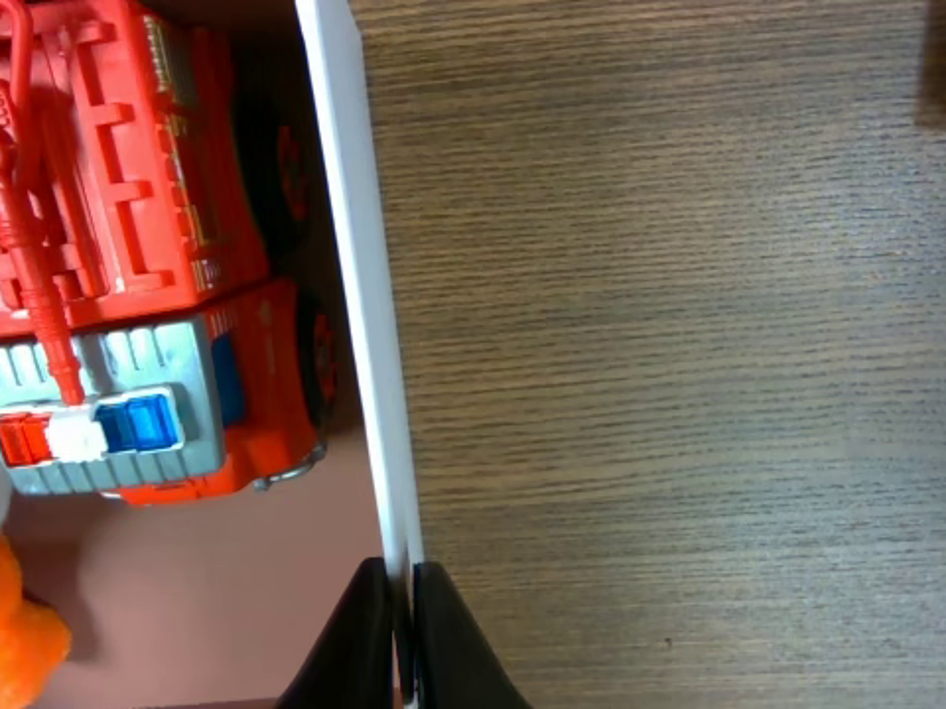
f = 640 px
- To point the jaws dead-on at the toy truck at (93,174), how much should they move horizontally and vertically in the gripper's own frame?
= 4.9 cm left, 5.6 cm up
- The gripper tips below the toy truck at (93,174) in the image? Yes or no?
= yes
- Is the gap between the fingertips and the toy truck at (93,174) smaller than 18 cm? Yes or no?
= yes
